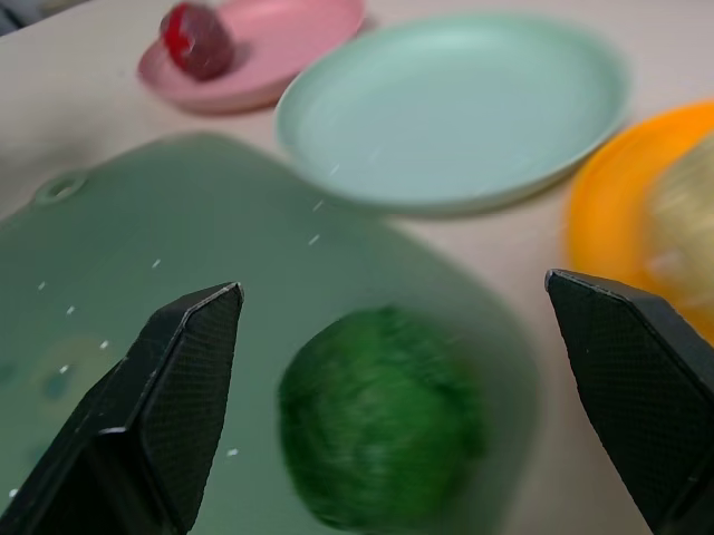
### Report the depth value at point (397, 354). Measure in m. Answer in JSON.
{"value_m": 0.115}

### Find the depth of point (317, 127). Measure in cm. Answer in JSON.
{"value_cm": 27.9}

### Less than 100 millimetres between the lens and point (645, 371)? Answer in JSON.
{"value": true}

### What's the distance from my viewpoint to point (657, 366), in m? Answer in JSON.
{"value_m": 0.065}

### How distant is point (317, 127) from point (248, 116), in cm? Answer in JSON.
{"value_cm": 6.5}

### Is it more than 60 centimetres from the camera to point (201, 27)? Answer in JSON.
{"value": false}

